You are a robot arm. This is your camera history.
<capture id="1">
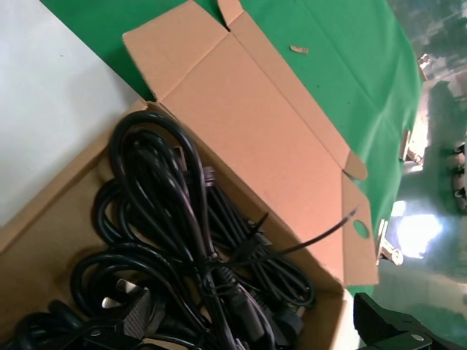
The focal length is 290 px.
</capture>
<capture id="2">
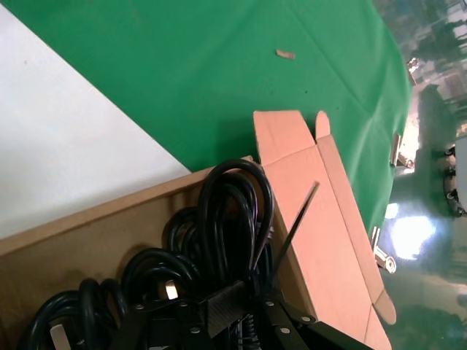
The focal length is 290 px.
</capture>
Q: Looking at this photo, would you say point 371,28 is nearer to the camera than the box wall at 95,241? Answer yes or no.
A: no
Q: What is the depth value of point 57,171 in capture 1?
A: Approximately 194 mm.
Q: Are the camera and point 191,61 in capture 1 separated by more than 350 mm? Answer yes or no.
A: no
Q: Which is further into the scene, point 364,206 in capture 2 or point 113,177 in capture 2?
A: Point 364,206 in capture 2, it's more distant.
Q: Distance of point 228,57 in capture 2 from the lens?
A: Looks like 317 mm.
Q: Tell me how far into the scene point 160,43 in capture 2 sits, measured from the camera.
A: About 267 mm.
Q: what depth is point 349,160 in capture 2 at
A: 430 mm from the camera.
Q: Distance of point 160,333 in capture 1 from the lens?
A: 207 mm, roughly.
